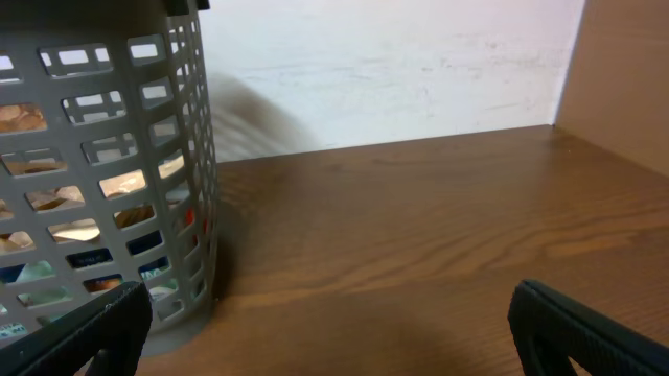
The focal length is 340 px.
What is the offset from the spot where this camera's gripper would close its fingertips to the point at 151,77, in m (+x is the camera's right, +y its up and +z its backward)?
(-0.098, 0.094, -0.089)

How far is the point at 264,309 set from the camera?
319 millimetres

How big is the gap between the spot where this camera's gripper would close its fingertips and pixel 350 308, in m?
0.234

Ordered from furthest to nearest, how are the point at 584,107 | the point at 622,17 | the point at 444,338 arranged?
the point at 584,107
the point at 622,17
the point at 444,338

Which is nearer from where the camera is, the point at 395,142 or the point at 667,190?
the point at 667,190

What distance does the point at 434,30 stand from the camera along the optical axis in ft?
1.854

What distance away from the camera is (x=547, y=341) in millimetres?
74

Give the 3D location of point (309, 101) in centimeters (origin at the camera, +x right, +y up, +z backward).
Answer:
(-3.8, 14.8, -59.5)

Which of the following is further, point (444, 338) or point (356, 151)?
point (356, 151)

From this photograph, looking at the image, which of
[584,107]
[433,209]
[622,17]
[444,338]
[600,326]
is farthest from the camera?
[584,107]

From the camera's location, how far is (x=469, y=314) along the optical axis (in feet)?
0.982

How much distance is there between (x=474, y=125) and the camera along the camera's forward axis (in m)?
0.663

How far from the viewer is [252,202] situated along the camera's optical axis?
0.494 metres

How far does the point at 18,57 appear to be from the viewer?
0.472 ft

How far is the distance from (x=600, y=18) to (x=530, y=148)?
236 millimetres

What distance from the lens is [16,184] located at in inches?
6.73

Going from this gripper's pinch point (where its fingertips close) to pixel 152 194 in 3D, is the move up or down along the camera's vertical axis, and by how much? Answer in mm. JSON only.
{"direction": "up", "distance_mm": 30}

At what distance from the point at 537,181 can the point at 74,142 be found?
1.774 feet

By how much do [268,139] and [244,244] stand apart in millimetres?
263

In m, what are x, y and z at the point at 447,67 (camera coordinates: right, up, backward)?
(0.206, 0.211, -0.599)

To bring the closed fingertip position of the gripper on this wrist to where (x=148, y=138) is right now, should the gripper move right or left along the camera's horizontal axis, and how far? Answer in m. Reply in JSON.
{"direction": "left", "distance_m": 0.103}

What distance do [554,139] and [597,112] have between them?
7.6 centimetres

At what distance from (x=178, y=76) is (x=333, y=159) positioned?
1.320 ft

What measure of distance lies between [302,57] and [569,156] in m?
0.471

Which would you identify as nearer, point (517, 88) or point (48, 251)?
point (48, 251)

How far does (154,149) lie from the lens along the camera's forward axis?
0.645 feet

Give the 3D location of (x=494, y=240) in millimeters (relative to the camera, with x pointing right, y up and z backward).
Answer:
(186, -62, -384)
